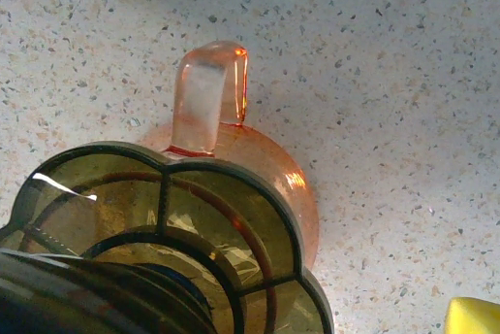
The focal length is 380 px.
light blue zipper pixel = can't see any light blue zipper
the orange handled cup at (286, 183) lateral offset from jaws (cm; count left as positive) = 1
